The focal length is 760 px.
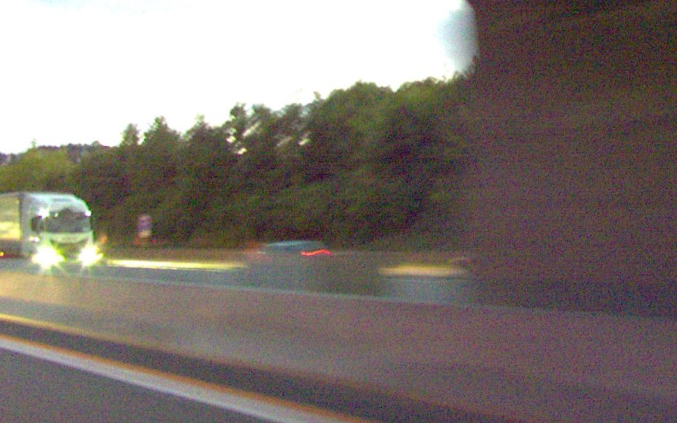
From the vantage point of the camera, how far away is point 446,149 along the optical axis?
5162 cm

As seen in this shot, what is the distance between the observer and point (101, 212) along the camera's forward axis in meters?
80.0

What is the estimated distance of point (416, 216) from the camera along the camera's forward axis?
4931cm

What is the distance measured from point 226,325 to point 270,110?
55.9 metres

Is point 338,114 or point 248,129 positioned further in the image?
point 248,129

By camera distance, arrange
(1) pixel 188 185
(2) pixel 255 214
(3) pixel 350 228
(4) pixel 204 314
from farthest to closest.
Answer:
(1) pixel 188 185
(2) pixel 255 214
(3) pixel 350 228
(4) pixel 204 314

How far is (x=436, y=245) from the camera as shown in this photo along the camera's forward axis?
4479cm

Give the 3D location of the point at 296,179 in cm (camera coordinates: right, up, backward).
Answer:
(-298, 234, -5841)

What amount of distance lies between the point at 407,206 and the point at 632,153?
40769 mm

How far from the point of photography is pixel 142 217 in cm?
7381

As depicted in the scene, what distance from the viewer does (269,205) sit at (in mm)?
59044

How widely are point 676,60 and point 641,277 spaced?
2290 millimetres

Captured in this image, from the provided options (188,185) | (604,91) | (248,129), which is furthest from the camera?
(248,129)

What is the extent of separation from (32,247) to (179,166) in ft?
97.3

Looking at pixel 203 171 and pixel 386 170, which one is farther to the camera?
pixel 203 171

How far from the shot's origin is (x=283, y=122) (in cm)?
6256

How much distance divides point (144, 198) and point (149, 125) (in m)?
7.16

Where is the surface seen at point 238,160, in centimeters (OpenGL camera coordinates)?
(-870, 446, -6998)

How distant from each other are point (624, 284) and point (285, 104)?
59.0 meters

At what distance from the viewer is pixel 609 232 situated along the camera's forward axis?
8274mm

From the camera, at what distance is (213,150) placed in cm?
6884

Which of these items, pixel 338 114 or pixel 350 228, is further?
pixel 338 114

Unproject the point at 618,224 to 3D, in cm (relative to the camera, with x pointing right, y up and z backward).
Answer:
(316, -14, -820)
